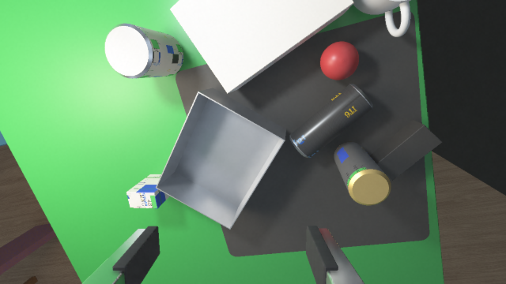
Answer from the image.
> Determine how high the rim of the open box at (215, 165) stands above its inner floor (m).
0.07
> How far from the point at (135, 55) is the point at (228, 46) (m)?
0.13
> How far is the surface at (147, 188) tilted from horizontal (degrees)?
88
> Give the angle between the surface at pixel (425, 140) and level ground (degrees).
0
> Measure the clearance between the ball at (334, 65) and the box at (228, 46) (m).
0.03
